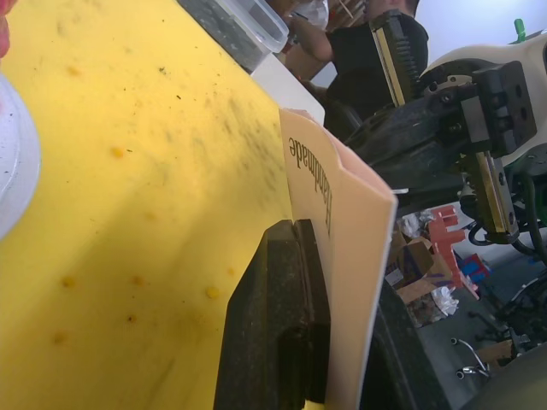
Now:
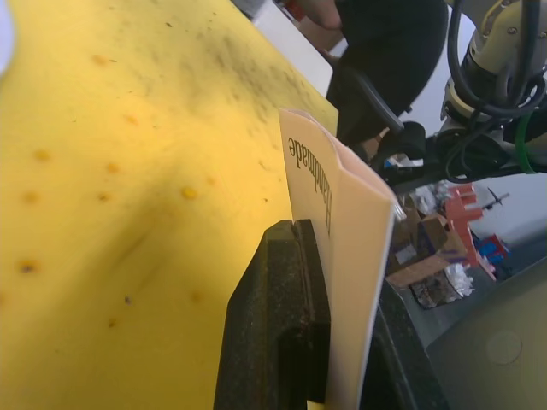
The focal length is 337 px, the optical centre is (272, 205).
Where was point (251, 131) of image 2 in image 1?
[262, 202]
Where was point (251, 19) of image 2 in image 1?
[250, 73]
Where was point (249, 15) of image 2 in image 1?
[248, 70]
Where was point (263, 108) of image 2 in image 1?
[271, 174]
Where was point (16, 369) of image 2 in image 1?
out of view
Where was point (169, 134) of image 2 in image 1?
[188, 225]
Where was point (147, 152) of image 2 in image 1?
[169, 253]
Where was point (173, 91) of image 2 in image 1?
[187, 174]
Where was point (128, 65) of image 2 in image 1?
[144, 152]
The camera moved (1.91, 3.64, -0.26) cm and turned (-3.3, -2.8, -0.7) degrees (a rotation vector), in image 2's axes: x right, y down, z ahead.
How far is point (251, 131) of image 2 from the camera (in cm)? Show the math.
Match in image 1: (262, 202)
Lens distortion: small
Without the rotation = (262, 202) rotated by (3.3, 2.8, 0.7) degrees = (279, 183)
Shift in y = 183 - 131 = 52 px
Pixels from centre = 183 - 205 = -22 px
Depth = (focal length * move down - pixels from centre * move ahead) / shift = (337 * 3.64 - (-22) * (-0.26)) / 52 = (1226.68 - 5.72) / 52 = 1220.96 / 52 = 23.5 cm
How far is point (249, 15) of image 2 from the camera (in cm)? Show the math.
Match in image 1: (248, 70)
Lens distortion: small
Without the rotation = (248, 70) rotated by (3.3, 2.8, 0.7) degrees = (266, 47)
Shift in y = 47 - 15 = 32 px
Pixels from centre = 47 - 205 = -158 px
Depth = (focal length * move down - pixels from centre * move ahead) / shift = (337 * 3.64 - (-158) * (-0.26)) / 32 = (1226.68 - 41.08) / 32 = 1185.6 / 32 = 37.0 cm
